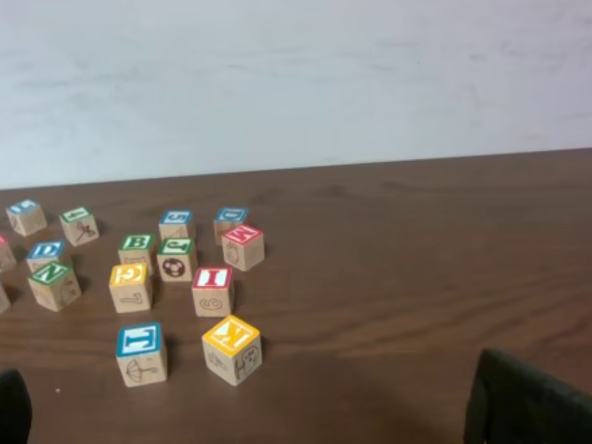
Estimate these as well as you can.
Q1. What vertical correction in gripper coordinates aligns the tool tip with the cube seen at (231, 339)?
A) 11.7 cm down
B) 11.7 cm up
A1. A

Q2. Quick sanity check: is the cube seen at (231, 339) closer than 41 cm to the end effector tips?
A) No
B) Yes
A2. B

